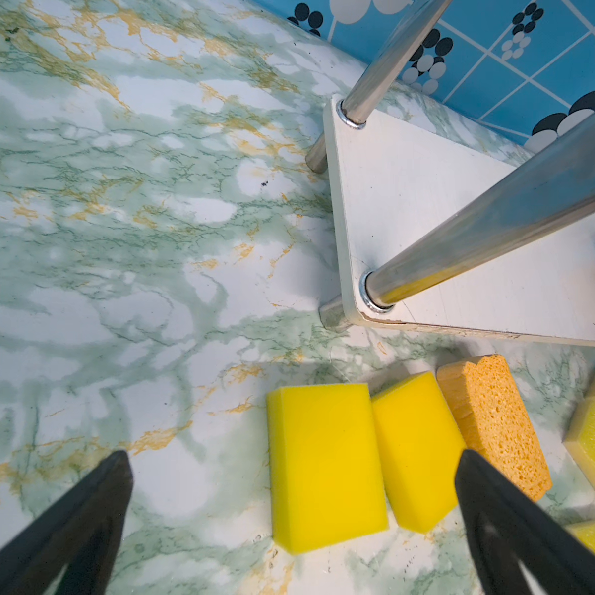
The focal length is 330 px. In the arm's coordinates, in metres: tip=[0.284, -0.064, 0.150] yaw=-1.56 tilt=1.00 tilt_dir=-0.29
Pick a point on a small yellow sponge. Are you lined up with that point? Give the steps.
Small yellow sponge: pixel (421, 445)
Spot straight below the gripper: (194, 463)
Gap right in the image ≈ 0.165 m
Gap up in the image ≈ 0.010 m
Image right, in the arm's axes = (cos(yaw), sin(yaw)) = (cos(-1.56), sin(-1.56)) = (0.011, -1.000)
Image up, in the arm's axes = (-sin(yaw), cos(yaw)) = (1.000, 0.011)
Move = gap right × image right + gap up × image up = 0.165 × (0.011, -1.000) + 0.010 × (1.000, 0.011) = (0.012, -0.165) m
Goal = tip + move = (0.284, -0.064) + (0.012, -0.165) = (0.296, -0.229) m
Length of the move = √(0.012² + (-0.165)²) = 0.165 m
Lined up (within 0.02 m)? 0.165 ≥ 0.02, so no
